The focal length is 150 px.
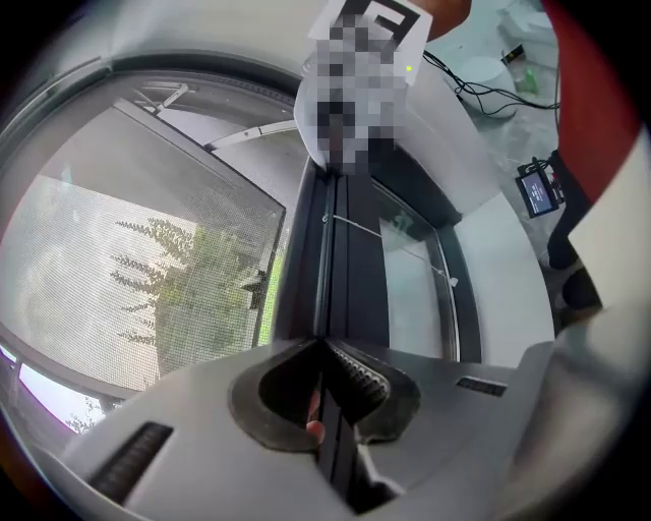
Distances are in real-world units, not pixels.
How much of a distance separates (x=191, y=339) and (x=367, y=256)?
430 millimetres

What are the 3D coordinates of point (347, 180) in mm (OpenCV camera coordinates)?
(30, -103, 187)

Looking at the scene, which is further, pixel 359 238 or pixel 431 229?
pixel 431 229

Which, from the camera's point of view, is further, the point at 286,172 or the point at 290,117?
the point at 286,172

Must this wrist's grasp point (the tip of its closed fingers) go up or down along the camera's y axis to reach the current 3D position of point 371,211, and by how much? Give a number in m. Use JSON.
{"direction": "up", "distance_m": 0.118}

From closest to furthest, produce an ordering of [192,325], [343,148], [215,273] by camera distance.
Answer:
[343,148] < [192,325] < [215,273]

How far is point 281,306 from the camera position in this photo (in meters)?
0.115

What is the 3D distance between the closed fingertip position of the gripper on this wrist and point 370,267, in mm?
76

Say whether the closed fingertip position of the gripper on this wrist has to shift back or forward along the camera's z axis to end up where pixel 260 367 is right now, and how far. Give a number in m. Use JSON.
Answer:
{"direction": "back", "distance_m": 0.051}

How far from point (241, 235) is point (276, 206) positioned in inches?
7.12

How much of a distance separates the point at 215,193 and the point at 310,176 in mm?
420

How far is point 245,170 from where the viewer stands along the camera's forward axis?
0.455m

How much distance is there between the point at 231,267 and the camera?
405 mm

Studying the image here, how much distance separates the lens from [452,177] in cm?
41.4

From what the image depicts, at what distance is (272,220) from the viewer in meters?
0.536

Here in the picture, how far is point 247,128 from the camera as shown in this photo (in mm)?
323

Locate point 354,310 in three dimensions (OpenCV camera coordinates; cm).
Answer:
(2.7, 4.7, 13.4)

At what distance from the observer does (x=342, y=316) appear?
12.8 centimetres

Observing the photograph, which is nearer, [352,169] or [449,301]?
[352,169]

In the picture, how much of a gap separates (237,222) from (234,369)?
489 mm

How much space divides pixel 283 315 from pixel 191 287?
36.2 cm

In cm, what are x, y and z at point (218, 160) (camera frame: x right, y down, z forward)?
(-32.9, -30.8, 37.4)

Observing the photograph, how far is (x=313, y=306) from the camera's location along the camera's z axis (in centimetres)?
12.3

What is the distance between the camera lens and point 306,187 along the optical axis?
0.157 m

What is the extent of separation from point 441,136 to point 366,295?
1.712ft

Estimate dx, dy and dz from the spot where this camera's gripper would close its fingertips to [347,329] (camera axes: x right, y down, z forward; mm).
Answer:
(12, 7, 17)

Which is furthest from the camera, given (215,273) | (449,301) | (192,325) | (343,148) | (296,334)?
(449,301)
